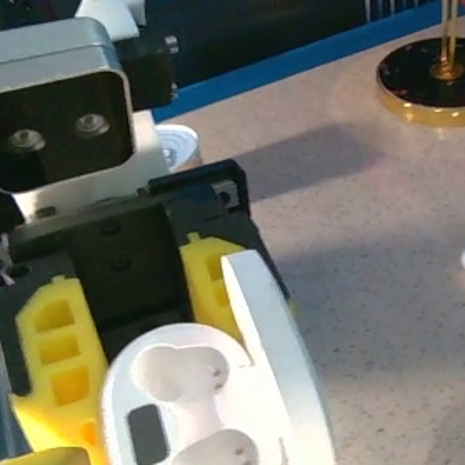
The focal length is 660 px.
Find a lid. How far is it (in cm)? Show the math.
Position in the image: (274, 344)
Edge pixels: (264, 374), (309, 358)
Size in the image = sqrt((309 - 264)^2 + (374 - 358)^2) = 48 px
Physical size ≈ 1.0 cm
Depth = focal length * physical size / size in the image = 660 * 1.0 / 48 = 13.8 cm
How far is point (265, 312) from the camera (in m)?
0.143
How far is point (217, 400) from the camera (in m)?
0.168
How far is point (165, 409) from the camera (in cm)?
16.6
